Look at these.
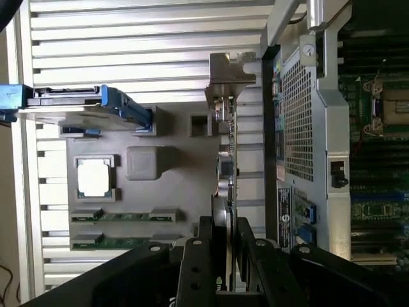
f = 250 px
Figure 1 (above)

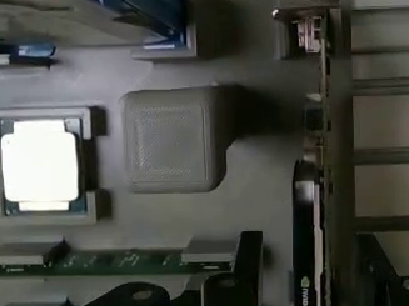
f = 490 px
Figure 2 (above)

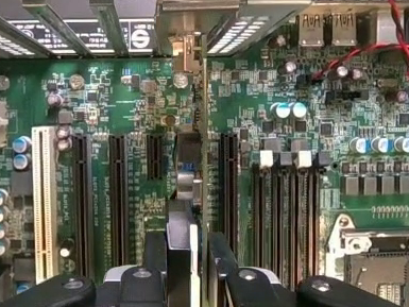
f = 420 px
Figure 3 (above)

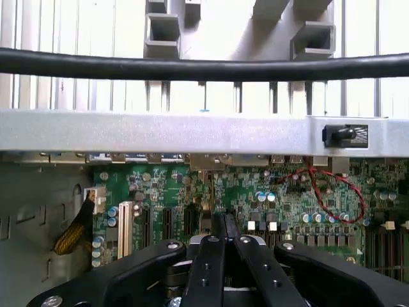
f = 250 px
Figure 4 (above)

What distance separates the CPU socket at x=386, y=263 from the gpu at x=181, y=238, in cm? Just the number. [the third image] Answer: 16.4
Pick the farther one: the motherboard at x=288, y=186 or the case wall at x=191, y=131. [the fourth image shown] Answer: motherboard
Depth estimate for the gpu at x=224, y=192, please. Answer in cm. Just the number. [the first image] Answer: 15.0
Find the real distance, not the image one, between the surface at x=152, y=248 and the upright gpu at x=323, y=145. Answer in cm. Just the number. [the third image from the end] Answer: 13.7
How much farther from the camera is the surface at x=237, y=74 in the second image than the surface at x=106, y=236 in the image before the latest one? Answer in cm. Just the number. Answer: 3.9
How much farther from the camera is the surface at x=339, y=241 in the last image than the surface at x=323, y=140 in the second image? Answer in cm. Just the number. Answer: 5.2
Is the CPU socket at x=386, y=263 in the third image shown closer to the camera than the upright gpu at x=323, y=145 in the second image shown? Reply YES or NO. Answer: NO
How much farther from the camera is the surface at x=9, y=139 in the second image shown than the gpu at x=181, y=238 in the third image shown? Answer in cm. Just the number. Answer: 14.3
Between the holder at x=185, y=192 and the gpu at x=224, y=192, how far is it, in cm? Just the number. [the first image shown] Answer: 20.8
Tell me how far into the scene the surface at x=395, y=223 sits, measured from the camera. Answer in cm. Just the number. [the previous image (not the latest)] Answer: 25.7
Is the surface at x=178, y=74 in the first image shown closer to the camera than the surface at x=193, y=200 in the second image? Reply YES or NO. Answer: NO
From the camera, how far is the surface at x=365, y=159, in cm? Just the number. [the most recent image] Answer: 25.6
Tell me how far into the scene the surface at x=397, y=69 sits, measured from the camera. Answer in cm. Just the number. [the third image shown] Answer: 25.0
